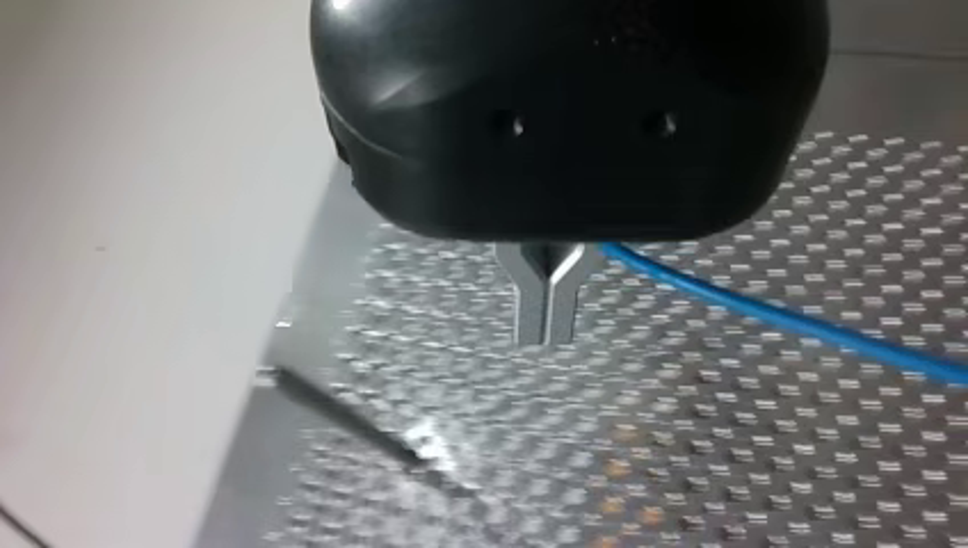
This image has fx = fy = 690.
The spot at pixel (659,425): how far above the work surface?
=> 0.00 m
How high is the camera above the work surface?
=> 0.39 m
